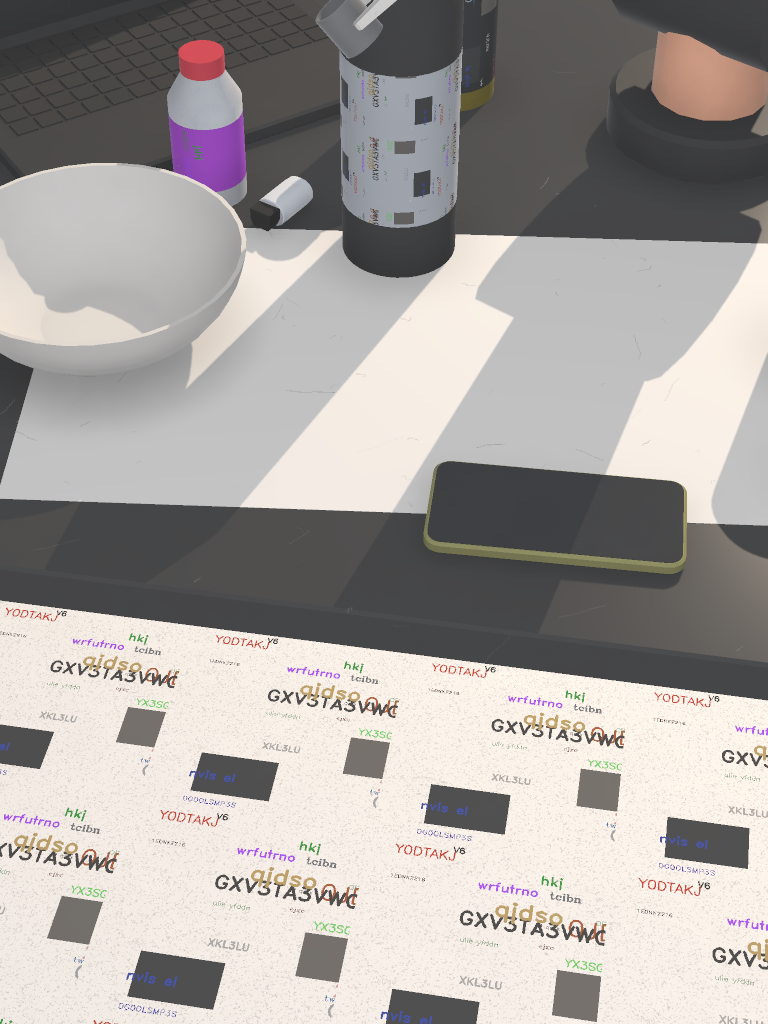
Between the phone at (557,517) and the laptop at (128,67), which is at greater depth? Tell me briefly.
Looks like the laptop.

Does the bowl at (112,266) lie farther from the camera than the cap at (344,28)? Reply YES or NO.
YES

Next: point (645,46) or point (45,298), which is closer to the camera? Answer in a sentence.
Point (45,298) is the nearer one.

